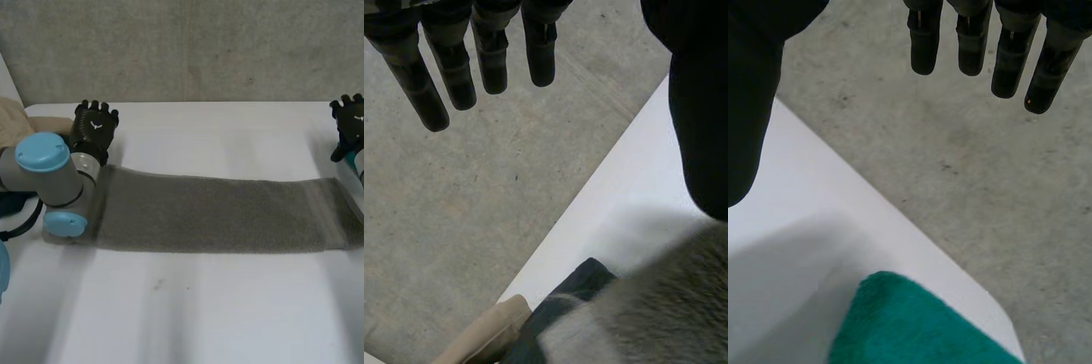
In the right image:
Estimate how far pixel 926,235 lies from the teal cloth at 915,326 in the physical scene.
33 cm
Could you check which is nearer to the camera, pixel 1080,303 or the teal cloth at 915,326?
The teal cloth at 915,326
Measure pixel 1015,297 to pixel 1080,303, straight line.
10 cm
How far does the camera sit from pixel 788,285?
19 cm
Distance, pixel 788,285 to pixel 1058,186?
42 cm
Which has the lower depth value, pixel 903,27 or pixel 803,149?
Pixel 803,149
